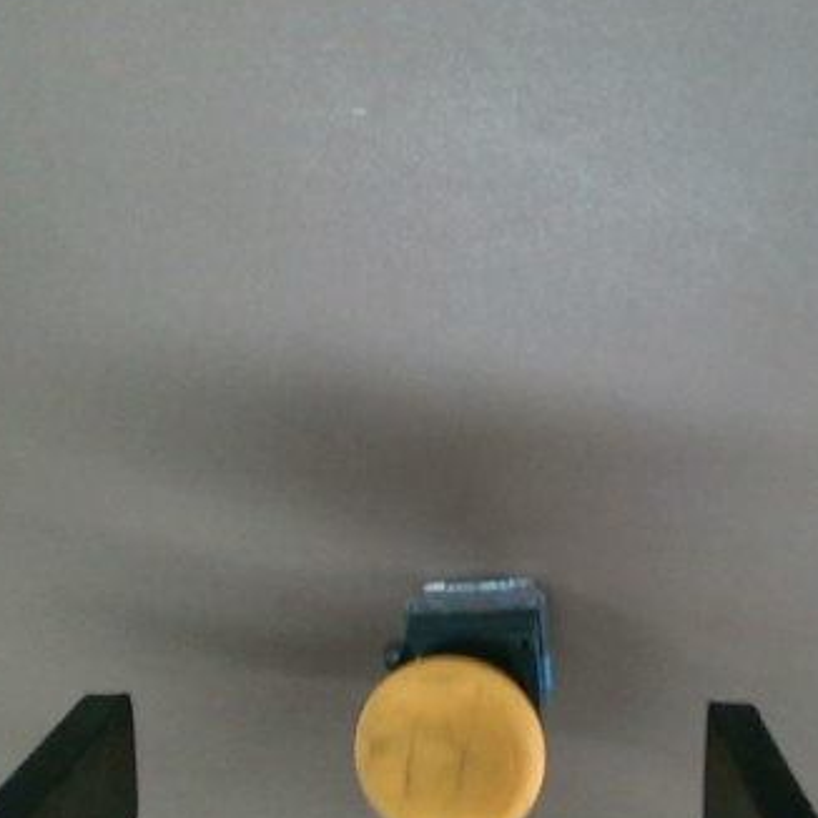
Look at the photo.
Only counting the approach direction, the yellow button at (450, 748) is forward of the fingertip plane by 1.1 inches.
